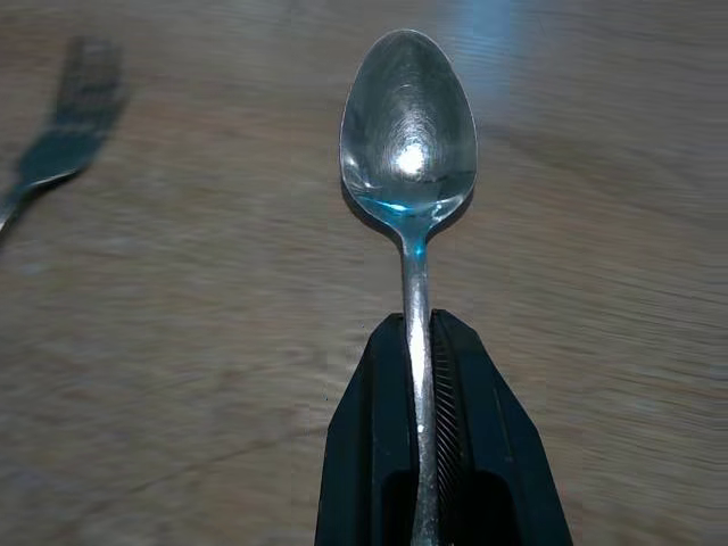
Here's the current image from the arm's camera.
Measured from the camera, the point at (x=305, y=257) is 126 mm away.
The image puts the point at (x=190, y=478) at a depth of 96 mm.
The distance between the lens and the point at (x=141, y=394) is 105 mm.
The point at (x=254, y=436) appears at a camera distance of 100 mm.
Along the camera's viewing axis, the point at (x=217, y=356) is 110 mm out.
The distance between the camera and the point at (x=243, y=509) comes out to 92 mm.
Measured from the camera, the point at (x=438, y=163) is 120 mm away.
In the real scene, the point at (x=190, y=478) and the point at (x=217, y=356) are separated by 27 mm, point to point.
